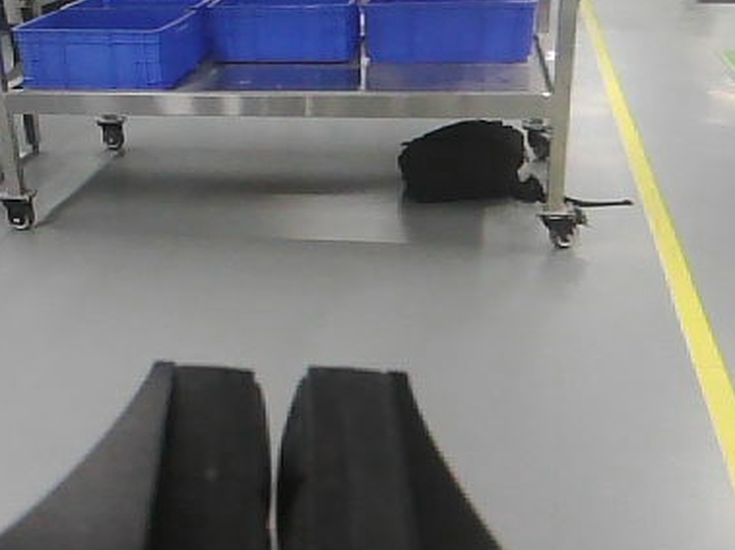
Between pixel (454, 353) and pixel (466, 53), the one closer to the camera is pixel (454, 353).
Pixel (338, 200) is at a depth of 9 ft.
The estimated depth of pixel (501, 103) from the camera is 8 ft.
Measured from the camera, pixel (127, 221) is 8 ft away.
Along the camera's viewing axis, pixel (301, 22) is 9 ft out.
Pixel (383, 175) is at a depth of 9 ft.
